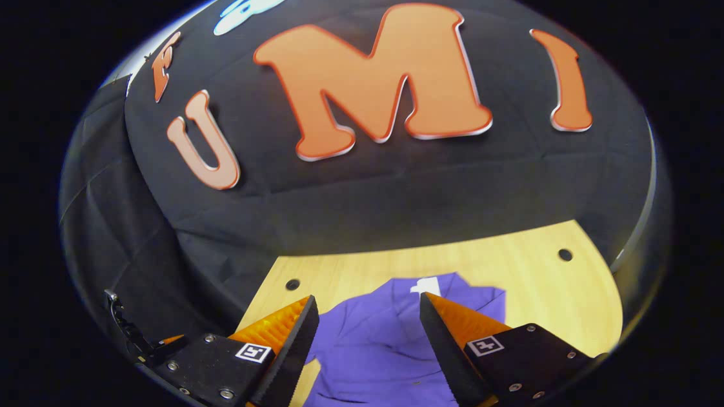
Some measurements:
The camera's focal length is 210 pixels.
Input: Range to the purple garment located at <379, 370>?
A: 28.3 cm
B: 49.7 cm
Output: A
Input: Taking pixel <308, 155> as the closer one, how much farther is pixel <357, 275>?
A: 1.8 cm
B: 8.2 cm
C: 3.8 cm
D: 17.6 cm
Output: D
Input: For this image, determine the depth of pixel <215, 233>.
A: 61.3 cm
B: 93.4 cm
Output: A
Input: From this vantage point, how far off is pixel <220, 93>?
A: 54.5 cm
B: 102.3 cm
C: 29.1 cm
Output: C
